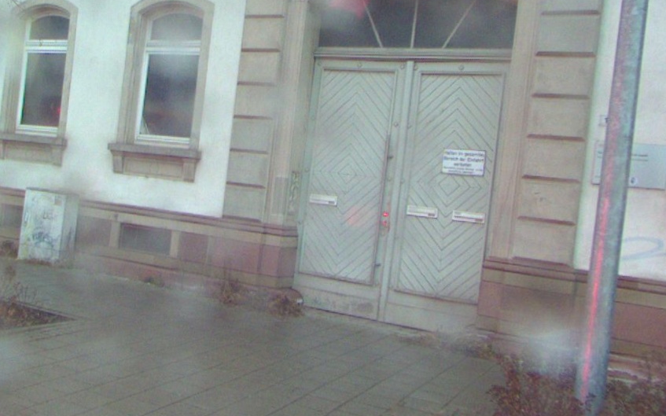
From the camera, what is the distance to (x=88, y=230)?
10.8m

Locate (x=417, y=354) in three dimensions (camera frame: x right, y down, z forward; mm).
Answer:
(815, 1415, 8099)

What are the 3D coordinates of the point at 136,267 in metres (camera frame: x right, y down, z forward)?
(-2.76, 0.81, 10.60)

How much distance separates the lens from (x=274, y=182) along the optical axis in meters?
9.96

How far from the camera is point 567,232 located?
864cm

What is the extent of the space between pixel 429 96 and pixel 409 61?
19.4 inches

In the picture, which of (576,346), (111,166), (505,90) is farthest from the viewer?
(111,166)

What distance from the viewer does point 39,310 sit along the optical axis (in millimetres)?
7502

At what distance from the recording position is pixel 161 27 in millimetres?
10864

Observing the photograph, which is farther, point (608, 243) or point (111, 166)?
point (111, 166)

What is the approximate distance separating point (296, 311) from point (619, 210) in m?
3.64

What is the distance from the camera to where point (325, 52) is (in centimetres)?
1032

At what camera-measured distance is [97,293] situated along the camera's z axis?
31.7 ft

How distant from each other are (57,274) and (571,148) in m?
6.63

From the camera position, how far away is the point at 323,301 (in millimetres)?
10114

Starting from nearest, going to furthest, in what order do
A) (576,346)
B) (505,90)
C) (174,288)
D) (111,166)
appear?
(576,346) → (505,90) → (174,288) → (111,166)

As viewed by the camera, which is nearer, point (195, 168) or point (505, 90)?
point (505, 90)

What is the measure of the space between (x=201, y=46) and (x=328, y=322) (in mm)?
4148

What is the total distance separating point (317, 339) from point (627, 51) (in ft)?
14.0

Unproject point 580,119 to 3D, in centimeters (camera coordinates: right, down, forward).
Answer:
(251, -90, 864)

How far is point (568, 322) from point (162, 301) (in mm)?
4641

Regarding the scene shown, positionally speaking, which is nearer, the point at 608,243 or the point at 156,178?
the point at 608,243

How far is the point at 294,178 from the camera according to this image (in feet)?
33.1
